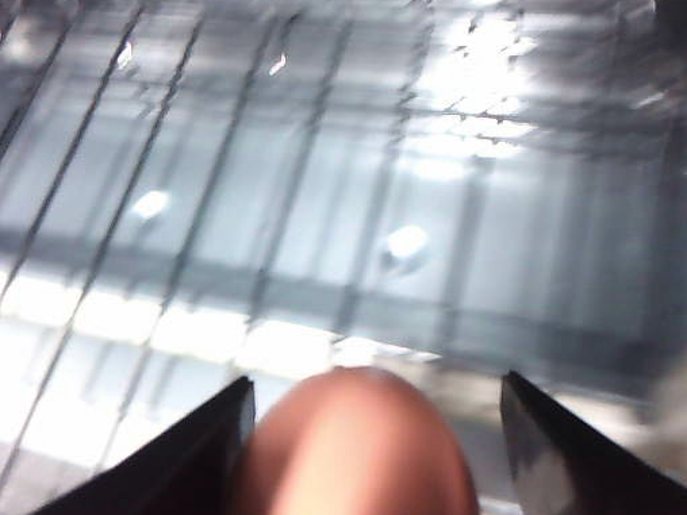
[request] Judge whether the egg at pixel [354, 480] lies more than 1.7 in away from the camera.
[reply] Yes.
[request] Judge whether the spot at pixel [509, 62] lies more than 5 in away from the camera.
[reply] Yes.
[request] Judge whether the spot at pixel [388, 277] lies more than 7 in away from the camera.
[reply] Yes.
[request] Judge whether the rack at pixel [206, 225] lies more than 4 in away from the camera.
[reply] Yes.
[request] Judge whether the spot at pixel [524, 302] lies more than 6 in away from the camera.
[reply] Yes.
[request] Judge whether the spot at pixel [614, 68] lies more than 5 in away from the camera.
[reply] Yes.
